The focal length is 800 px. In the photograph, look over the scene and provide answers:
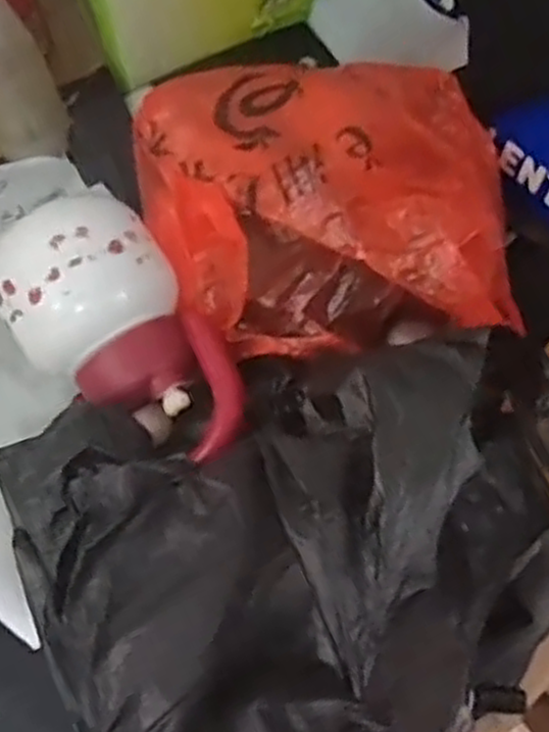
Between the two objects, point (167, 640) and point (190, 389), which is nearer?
point (167, 640)

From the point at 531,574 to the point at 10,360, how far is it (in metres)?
0.369

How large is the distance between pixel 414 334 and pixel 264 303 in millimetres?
113

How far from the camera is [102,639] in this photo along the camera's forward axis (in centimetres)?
39.6

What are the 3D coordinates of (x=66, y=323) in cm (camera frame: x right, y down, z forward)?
(-12.8, -2.6, 50.5)

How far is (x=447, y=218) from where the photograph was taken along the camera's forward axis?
1.689 feet

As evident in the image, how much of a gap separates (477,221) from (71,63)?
1.384 ft

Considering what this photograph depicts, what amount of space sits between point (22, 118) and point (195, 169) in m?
0.183

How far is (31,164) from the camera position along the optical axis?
0.677m

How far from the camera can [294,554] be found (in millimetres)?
424

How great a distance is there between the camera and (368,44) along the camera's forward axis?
60.3cm

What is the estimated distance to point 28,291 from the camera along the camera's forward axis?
49.6cm

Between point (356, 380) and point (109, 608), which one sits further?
point (356, 380)

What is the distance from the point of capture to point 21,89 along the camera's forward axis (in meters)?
0.635

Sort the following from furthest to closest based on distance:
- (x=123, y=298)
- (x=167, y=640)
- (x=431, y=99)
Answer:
(x=431, y=99), (x=123, y=298), (x=167, y=640)

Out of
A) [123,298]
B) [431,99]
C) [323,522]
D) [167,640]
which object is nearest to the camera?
[167,640]

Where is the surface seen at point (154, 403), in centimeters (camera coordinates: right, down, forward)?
(-7.6, 2.4, 51.4)

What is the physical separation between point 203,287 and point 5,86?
233 millimetres

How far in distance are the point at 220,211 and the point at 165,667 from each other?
0.901 feet

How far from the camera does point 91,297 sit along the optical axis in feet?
1.657

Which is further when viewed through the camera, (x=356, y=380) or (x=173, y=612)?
(x=356, y=380)

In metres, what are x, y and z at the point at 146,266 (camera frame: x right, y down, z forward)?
(-0.080, -0.062, 0.515)

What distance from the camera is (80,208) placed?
1.687 ft
